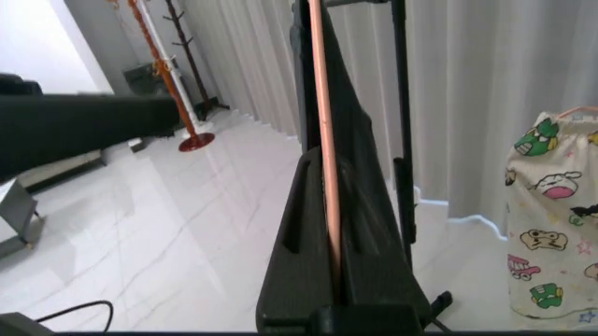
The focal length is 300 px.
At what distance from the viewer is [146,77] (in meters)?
3.36

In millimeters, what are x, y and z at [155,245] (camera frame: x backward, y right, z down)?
(-1886, -889, 489)

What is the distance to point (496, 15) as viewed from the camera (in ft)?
3.22

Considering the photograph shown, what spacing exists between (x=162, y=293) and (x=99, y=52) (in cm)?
275.1

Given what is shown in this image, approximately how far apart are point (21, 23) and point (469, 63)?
11.927 feet

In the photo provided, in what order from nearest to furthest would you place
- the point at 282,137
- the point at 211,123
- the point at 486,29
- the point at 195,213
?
1. the point at 486,29
2. the point at 195,213
3. the point at 282,137
4. the point at 211,123

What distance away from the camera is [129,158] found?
10.875 ft

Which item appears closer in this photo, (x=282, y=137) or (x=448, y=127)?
(x=448, y=127)

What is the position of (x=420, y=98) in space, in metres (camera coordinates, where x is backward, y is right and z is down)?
(-1.372, 0.570, -0.322)

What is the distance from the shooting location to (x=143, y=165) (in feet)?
9.94

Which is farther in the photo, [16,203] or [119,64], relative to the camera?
[119,64]

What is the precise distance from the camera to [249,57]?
2.61 m

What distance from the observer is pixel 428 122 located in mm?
1403

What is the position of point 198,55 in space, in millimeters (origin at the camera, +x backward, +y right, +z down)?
(-3659, -1198, -1384)

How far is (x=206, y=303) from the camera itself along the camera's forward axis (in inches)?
56.01

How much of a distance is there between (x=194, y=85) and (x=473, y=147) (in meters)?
3.30

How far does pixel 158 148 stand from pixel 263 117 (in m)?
1.27

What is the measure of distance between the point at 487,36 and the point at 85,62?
138.41 inches

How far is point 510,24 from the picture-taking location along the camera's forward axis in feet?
3.16

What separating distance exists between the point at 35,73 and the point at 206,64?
5.525 ft

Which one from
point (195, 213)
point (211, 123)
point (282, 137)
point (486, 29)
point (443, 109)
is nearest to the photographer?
point (486, 29)

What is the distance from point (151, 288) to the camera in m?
1.59

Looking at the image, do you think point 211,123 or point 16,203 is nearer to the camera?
point 16,203
